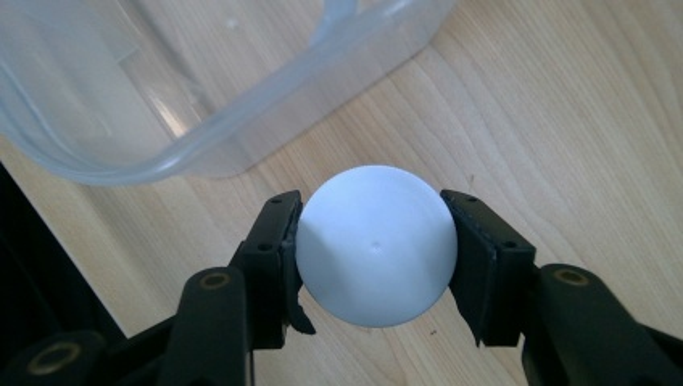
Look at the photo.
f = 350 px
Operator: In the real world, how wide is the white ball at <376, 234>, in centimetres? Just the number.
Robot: 3.8
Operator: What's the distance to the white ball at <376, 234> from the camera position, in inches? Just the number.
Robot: 3.2
